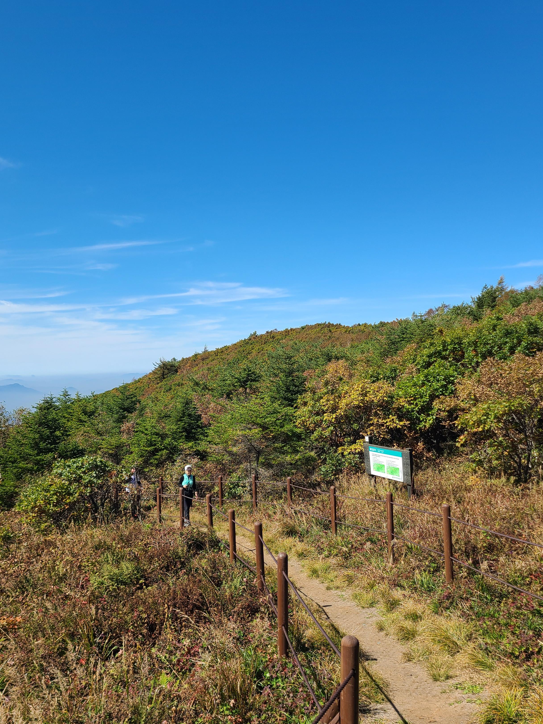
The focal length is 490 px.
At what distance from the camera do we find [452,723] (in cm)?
444

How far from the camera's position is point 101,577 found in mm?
6288

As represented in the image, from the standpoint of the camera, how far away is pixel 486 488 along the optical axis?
29.8 ft

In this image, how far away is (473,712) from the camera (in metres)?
4.54

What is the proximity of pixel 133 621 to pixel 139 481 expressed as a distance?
30.1 ft

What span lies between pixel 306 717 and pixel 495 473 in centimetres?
728

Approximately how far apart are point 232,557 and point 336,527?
2694mm

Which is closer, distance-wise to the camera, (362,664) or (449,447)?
(362,664)

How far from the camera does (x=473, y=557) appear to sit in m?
6.89

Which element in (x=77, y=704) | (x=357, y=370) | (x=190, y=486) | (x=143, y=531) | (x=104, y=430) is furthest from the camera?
(x=104, y=430)

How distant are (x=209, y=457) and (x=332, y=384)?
16.1ft

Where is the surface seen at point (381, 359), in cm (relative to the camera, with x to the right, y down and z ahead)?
(506, -7, 2249)

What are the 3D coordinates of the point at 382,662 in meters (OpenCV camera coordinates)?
(1.28, 3.47, 5.57)

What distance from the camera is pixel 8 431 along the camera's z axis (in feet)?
83.6

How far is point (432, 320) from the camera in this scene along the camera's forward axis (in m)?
26.0

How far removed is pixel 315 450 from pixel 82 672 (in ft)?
33.5

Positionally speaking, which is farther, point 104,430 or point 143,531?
point 104,430

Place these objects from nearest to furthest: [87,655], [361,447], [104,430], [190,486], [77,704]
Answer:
1. [77,704]
2. [87,655]
3. [190,486]
4. [361,447]
5. [104,430]

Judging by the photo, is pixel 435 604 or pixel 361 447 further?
pixel 361 447

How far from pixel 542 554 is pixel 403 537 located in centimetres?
218

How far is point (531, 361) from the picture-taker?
9429 millimetres

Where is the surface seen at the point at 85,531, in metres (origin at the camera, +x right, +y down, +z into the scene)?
(-3.39, 3.10, 8.83)

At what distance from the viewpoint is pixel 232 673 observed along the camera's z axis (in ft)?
14.6
